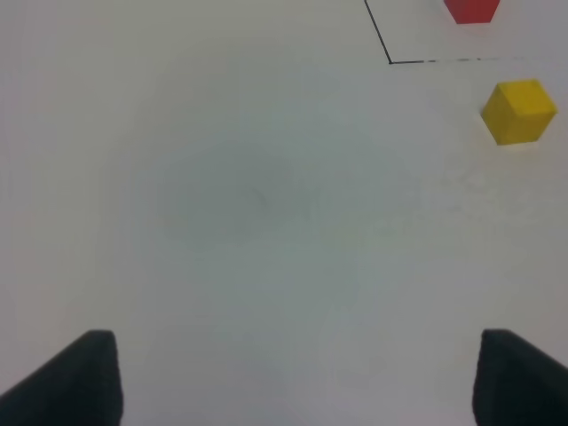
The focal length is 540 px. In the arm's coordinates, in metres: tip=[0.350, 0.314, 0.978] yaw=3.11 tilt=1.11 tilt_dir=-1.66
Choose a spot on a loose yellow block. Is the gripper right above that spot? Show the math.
Loose yellow block: pixel (518, 111)
Spot straight below the gripper: below the image
Error right in the image ≈ 0.199 m
Error up in the image ≈ 0.283 m
Image right, in the arm's axes = (cos(yaw), sin(yaw)) = (cos(3.11), sin(3.11)) = (-1.000, 0.032)
Image up, in the arm's axes = (-sin(yaw), cos(yaw)) = (-0.032, -1.000)
Move = error right · image right + error up · image up = 0.199 · (-1.000, 0.032) + 0.283 · (-0.032, -1.000) = (-0.208, -0.277) m
Target = tip + move = (0.350, 0.314) + (-0.208, -0.277) = (0.142, 0.037) m
Length of the move = √((-0.208)² + (-0.277)²) = 0.346 m
Lined up (within 0.02 m)? 0.346 ≥ 0.02, so no
